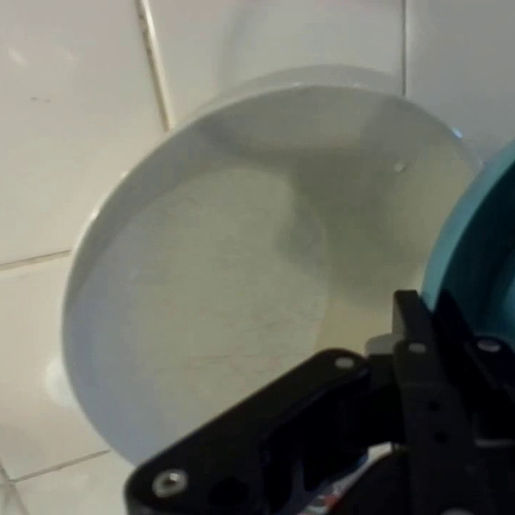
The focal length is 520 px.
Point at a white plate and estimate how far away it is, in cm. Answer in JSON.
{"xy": [260, 234], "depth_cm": 24.5}
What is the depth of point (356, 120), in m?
0.225
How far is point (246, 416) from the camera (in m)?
0.102
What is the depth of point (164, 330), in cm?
24.5
